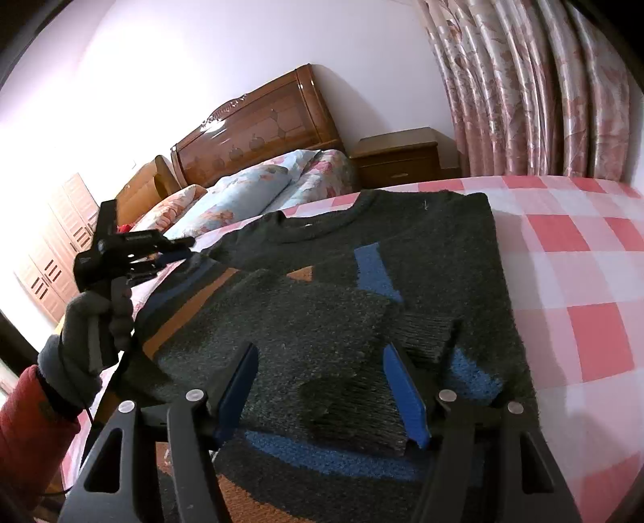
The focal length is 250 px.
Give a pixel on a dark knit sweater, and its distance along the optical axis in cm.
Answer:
(403, 225), 20.5 cm

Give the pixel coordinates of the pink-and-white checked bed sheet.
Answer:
(563,249)

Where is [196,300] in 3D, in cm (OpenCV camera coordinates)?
(-12.6, 2.1, 22.8)

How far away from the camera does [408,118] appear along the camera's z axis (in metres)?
1.199

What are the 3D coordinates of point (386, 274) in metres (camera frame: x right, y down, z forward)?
(0.045, -0.004, 0.166)

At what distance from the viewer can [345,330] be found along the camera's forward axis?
0.456ft

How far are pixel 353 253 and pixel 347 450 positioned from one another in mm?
147

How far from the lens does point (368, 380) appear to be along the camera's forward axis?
0.368ft

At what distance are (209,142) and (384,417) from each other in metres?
2.078

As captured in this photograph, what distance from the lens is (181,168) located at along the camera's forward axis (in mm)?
1805

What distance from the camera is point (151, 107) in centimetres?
144.9

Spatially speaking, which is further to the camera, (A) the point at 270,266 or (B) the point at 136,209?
(B) the point at 136,209

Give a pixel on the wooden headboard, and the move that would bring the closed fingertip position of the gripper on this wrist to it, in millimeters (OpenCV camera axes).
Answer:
[257,125], offset (-429, -1084, 1274)

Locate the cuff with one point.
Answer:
(426, 330)

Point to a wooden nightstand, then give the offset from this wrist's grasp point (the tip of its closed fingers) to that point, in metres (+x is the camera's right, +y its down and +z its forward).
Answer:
(398, 161), offset (0.393, -0.642, 0.987)

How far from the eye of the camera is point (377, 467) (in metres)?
0.091

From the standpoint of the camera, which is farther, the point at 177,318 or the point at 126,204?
the point at 126,204

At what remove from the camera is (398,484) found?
80mm

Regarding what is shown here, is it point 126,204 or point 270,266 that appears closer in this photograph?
point 270,266

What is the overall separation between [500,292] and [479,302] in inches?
0.68

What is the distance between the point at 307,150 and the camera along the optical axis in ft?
4.205

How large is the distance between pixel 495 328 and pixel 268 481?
14.5cm
